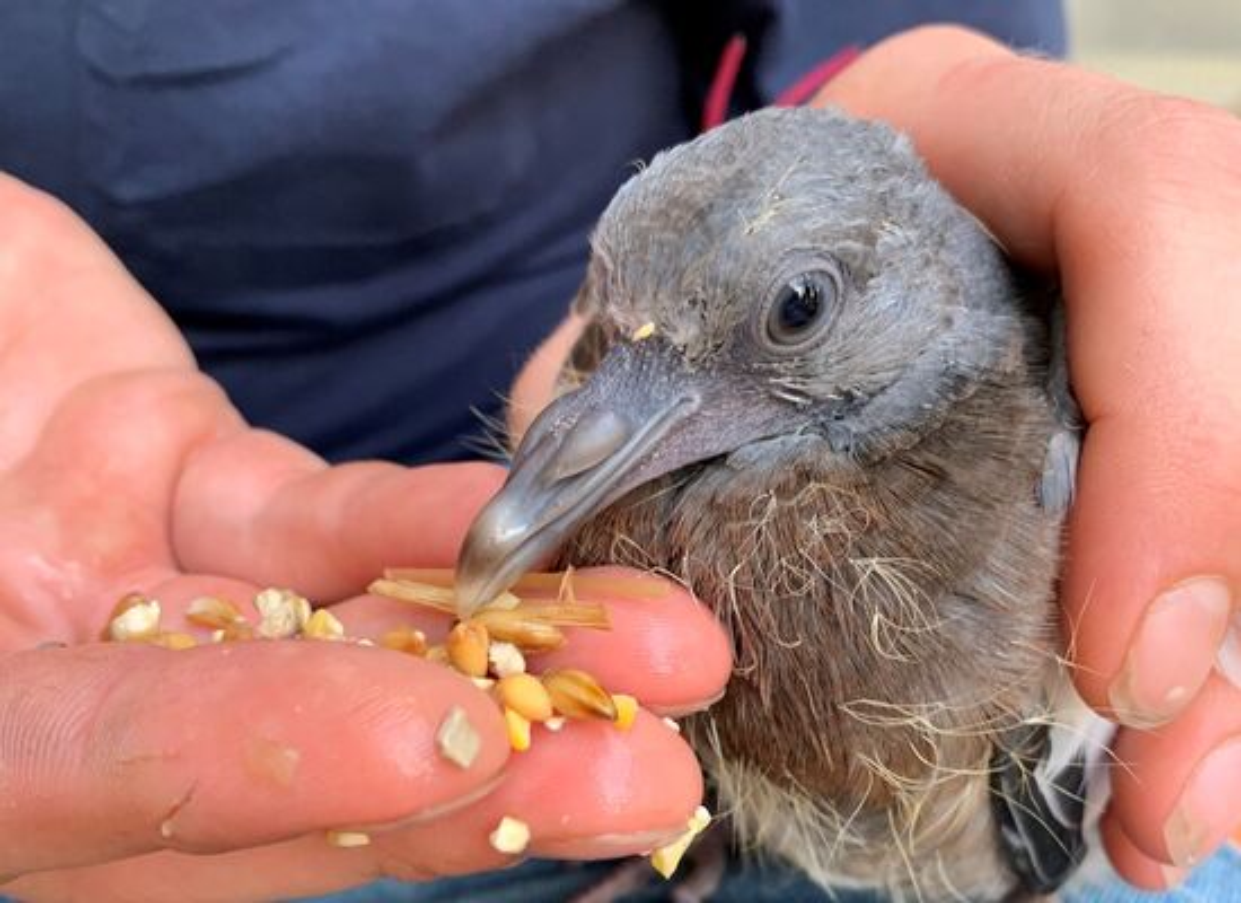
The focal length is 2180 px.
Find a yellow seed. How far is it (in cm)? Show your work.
Location: (520, 630)
Endpoints: (474, 615), (562, 644)
Size in the image = √((562 − 474)² + (644 − 615)²) = 93 px
Actual size ≈ 1.1 cm
Depth = focal length × actual size ÷ size in the image = 2180 × 1.1 ÷ 93 = 25.8 cm
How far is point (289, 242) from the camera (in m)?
0.38
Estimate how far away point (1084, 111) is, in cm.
30.7
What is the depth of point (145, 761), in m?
0.23
